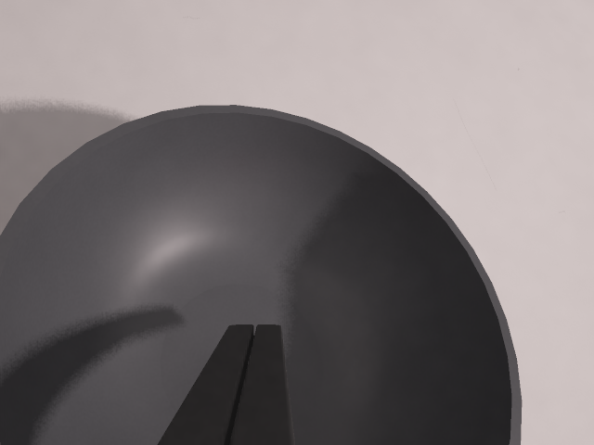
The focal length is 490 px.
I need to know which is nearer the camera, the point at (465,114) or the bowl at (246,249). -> bowl at (246,249)
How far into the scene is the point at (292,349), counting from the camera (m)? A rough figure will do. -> 0.15
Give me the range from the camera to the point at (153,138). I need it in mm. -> 134
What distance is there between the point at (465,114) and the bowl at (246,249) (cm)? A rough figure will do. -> 16
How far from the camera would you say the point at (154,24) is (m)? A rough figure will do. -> 0.21
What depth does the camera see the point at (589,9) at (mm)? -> 407
